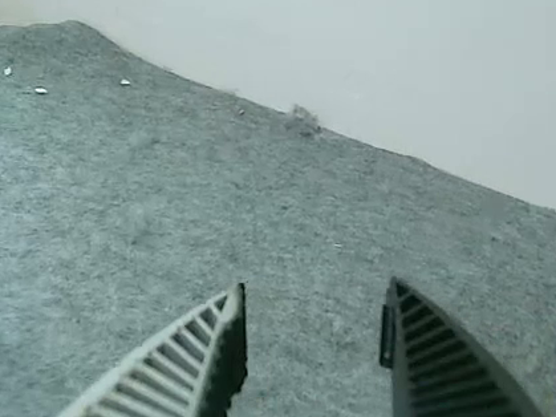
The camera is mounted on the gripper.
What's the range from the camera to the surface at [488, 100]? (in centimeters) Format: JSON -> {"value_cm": 51.1}
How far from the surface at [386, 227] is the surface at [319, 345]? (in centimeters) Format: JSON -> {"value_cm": 12.9}
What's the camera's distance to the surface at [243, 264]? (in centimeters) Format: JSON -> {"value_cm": 39.8}
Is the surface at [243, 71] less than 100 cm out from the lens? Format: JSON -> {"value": true}
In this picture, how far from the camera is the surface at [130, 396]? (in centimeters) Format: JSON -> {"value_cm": 9.3}
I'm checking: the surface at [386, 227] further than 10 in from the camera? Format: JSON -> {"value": true}
